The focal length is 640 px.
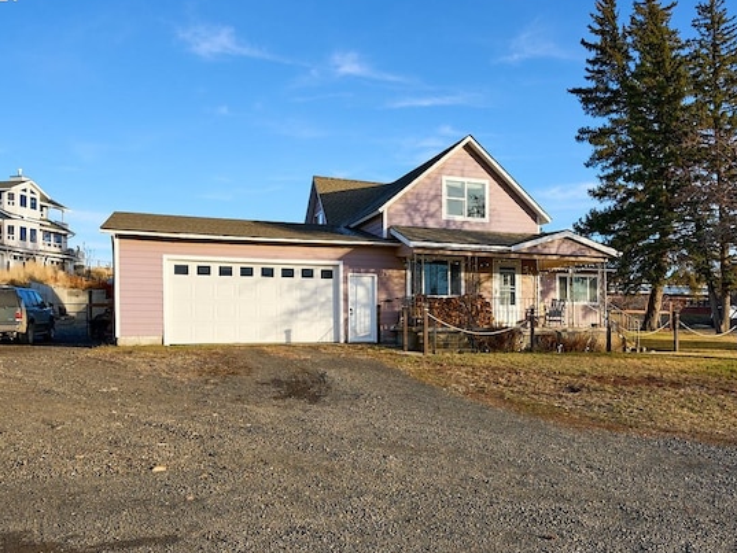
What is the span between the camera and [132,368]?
43.7 feet

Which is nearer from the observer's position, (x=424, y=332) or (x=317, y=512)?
(x=317, y=512)

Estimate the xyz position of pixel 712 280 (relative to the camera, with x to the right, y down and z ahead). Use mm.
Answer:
(16885, 201, 30582)

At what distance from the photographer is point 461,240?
19663 mm

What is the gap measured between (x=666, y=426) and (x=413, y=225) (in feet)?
44.1

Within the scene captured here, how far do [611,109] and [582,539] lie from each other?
112 ft

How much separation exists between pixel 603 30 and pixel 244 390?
32.0 m

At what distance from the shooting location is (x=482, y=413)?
9.36 metres

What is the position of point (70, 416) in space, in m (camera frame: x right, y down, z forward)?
(-3.70, 1.74, 8.08)

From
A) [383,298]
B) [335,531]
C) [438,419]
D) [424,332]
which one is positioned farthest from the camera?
[383,298]

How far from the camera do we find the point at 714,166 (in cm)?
2823

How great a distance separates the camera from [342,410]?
9.28m

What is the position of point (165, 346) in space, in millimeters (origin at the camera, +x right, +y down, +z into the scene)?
(-5519, 1904, 17584)

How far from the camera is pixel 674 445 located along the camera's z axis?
7481 mm

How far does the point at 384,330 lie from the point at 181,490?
1508 cm

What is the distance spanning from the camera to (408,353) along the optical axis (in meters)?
17.2

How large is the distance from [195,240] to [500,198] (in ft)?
35.2

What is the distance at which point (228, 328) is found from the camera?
18.6 meters

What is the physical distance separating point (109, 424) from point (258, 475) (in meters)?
2.83

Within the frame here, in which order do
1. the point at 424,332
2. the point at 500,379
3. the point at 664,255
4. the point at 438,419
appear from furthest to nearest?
the point at 664,255
the point at 424,332
the point at 500,379
the point at 438,419

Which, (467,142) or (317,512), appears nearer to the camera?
(317,512)

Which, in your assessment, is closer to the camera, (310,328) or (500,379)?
(500,379)

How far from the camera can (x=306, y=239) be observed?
1918cm
